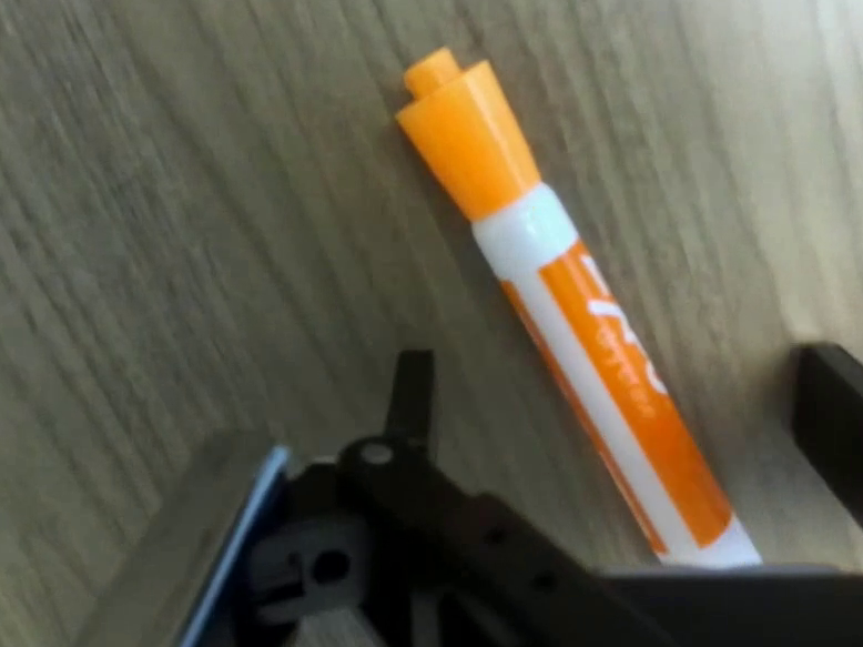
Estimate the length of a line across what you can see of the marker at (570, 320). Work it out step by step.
True span ≈ 1.8 cm
Edge pixels: (533, 341), (614, 297)
Span in pixels = √((614 - 533)² + (341 - 297)²) = 92 px
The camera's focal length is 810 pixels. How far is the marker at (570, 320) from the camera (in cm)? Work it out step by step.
Depth = focal length × true span / span in pixels = 810 × 1.8 / 92 = 15.8 cm
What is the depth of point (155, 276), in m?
0.172
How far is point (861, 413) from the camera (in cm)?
14.0
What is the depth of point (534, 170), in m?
0.152
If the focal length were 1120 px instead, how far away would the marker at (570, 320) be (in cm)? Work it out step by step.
Depth = focal length × true span / span in pixels = 1120 × 1.8 / 92 = 21.9 cm
